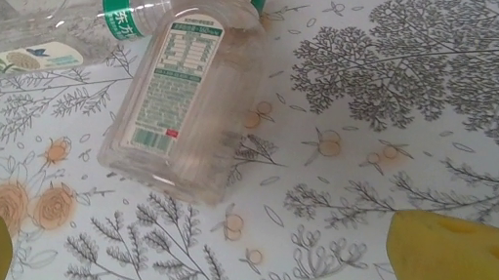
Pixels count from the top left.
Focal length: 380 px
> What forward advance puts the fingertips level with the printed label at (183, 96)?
About 9.5 centimetres along the axis.
